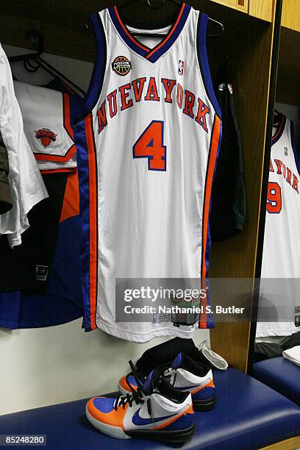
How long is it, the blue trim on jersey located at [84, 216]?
55 cm
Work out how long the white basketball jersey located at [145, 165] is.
90 cm
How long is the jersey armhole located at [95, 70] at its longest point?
29 cm
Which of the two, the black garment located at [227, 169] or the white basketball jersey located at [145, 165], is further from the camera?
The black garment
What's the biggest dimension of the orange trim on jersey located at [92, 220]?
57 cm
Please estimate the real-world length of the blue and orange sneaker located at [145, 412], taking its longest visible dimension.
28 cm
